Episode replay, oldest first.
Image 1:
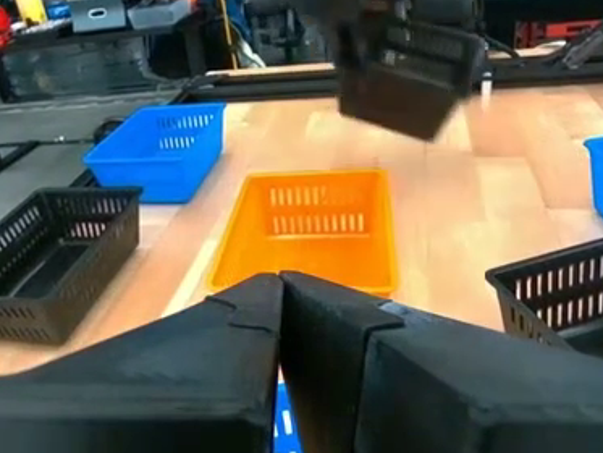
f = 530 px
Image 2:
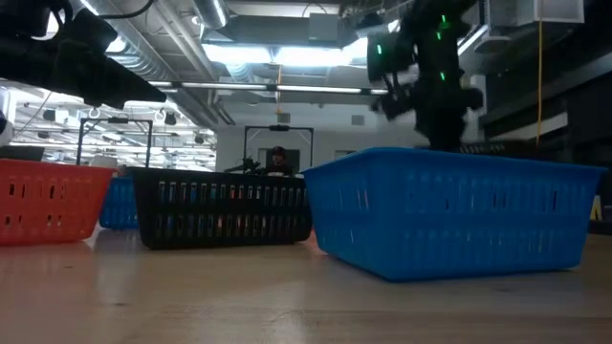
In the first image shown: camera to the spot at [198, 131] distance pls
0.620 m.
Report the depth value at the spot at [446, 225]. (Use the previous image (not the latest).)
0.468 m.
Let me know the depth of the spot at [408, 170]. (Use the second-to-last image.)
0.564 m.
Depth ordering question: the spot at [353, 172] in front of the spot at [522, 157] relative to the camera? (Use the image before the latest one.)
Yes.
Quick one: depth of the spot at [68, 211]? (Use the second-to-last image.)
0.464 m.
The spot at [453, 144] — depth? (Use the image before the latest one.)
0.610 m.
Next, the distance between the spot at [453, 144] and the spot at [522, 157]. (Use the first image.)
0.074 m.
